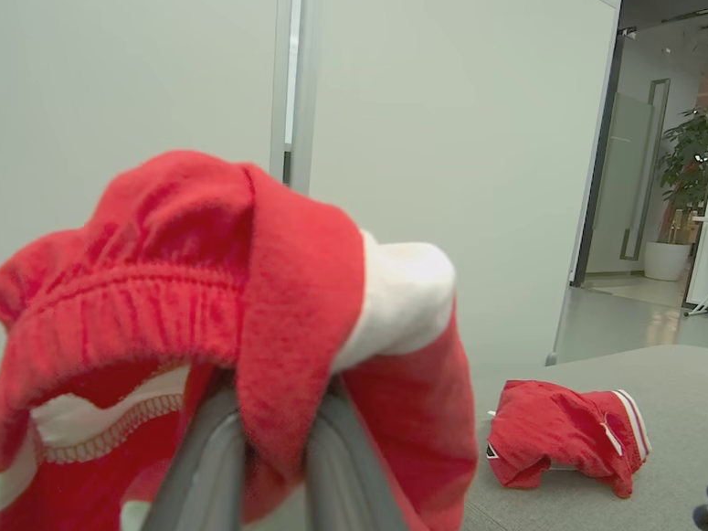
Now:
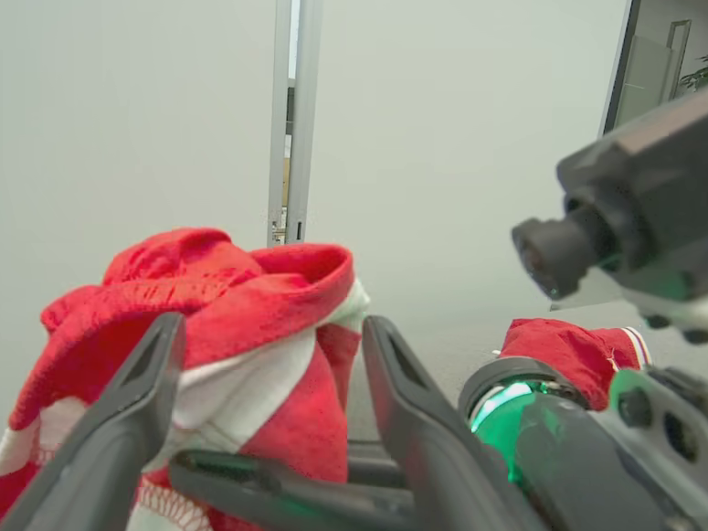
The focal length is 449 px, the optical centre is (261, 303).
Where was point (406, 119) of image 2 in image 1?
[397, 180]
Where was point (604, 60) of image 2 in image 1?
[586, 122]
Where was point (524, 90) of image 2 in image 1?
[511, 151]
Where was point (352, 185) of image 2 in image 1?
hidden
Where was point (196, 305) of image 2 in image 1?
moved
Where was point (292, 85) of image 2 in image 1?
[288, 150]
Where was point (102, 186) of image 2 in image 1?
hidden
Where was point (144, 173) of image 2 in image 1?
hidden
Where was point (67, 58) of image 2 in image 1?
[73, 127]
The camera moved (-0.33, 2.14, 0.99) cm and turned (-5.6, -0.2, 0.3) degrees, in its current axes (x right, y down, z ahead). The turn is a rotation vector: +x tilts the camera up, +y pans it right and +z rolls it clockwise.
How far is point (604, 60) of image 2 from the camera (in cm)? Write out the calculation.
Match in image 1: (586, 122)
Lens distortion: too large to triangulate
Estimated depth ≈ 116.4 cm
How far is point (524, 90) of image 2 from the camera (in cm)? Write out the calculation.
Match in image 1: (511, 151)
Lens distortion: small
Corrected for the turn = (511, 151) rotated by (5.6, 0.2, -0.3) degrees = (522, 98)
Disparity in y = 98 − 90 = 8 px, too small to triangulate
Estimated depth ≈ 105.4 cm
